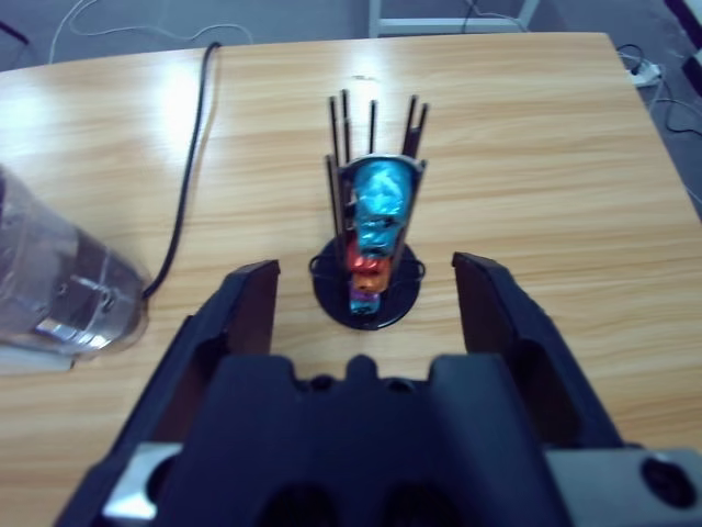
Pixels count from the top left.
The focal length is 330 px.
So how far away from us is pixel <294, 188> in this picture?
roughly 37.4 cm

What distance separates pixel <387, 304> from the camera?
roughly 32.1 cm

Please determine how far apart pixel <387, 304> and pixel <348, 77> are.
roughly 31.8 cm

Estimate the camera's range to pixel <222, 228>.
roughly 35.4 cm

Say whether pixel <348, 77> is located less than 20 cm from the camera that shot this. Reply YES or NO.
NO

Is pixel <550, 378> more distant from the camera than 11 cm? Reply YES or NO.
NO

